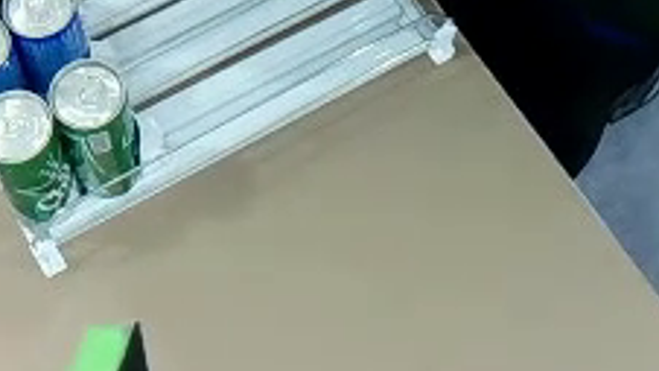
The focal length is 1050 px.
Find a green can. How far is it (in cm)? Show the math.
Position in the image: (100, 132)
Edge pixels: (64, 140), (133, 115)
Apparent span = √((133 - 64)² + (140 - 115)²) = 73 px
True span ≈ 5.0 cm
Depth = focal length · true span / apparent span = 1050 · 5.0 / 73 = 71.9 cm
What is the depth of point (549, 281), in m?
0.803
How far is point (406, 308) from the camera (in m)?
0.777
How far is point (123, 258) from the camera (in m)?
0.766
